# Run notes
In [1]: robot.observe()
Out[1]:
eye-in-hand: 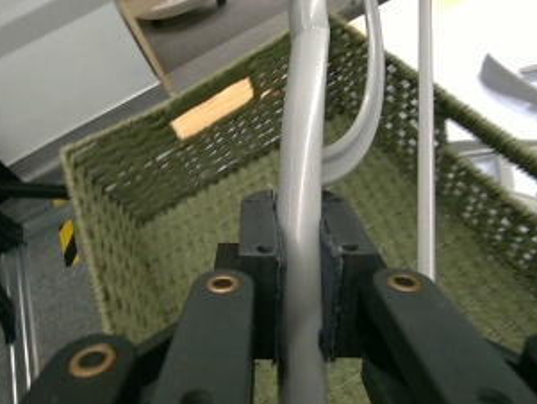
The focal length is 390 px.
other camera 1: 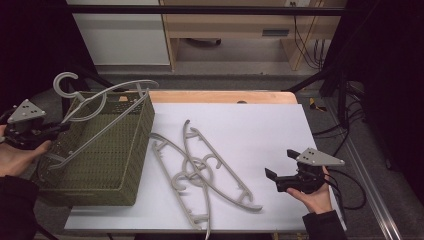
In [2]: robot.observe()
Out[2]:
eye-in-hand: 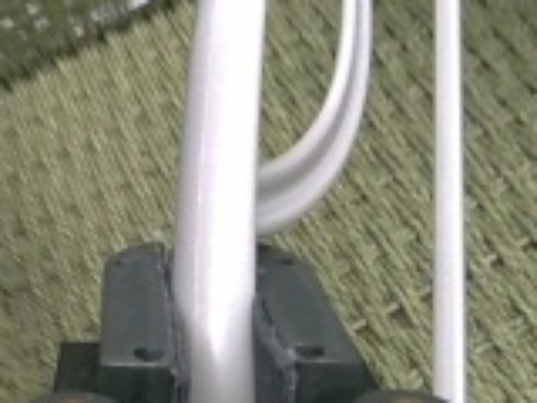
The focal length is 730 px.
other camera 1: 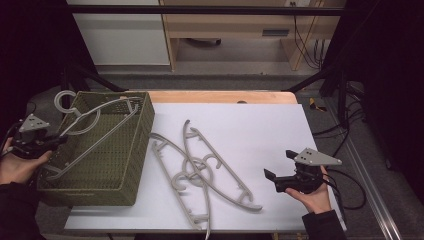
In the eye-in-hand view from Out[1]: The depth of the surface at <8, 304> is 109cm.
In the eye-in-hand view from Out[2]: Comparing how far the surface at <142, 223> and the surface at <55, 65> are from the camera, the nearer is the surface at <142, 223>.
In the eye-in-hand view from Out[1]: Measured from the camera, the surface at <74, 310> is 108cm away.
